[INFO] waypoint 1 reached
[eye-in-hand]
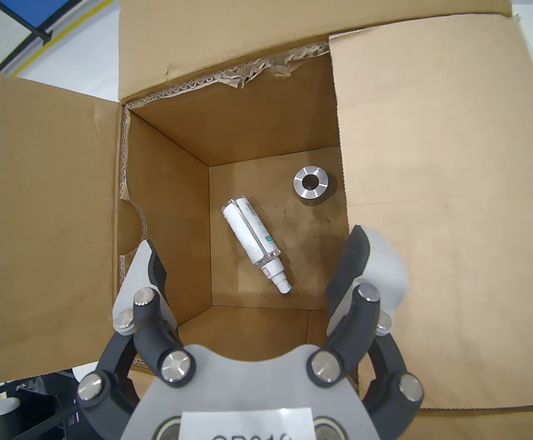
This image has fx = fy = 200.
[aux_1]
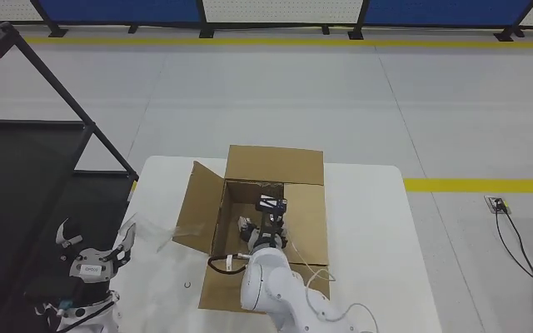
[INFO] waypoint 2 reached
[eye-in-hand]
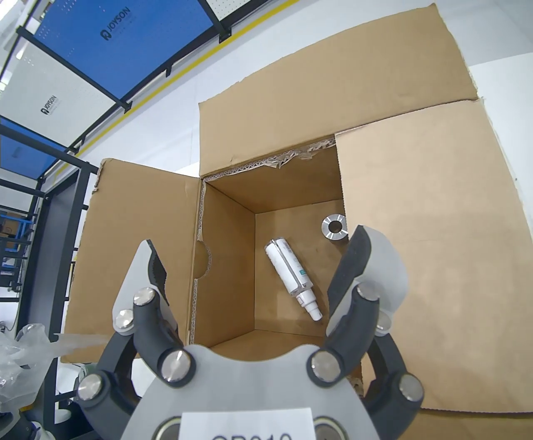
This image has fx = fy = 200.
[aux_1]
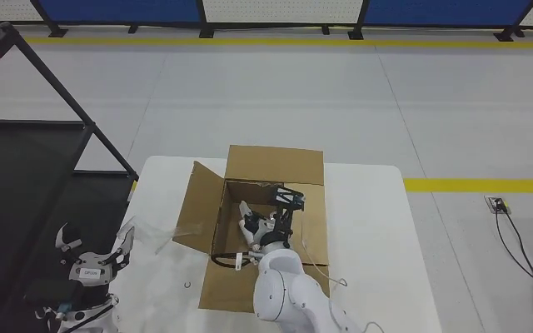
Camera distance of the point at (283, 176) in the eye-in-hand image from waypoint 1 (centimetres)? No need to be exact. 30
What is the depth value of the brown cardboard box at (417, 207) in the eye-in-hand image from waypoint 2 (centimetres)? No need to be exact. 16
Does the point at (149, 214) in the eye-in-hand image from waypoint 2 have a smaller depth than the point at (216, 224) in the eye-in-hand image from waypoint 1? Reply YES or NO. YES
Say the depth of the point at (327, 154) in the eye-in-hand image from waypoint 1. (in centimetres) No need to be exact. 28
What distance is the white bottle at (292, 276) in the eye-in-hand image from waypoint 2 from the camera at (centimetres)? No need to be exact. 31
